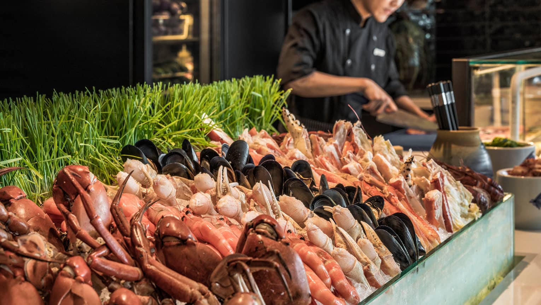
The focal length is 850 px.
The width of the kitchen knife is 5 centimetres.
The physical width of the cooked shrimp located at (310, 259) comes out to 2 centimetres.
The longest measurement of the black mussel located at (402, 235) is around 8 centimetres.
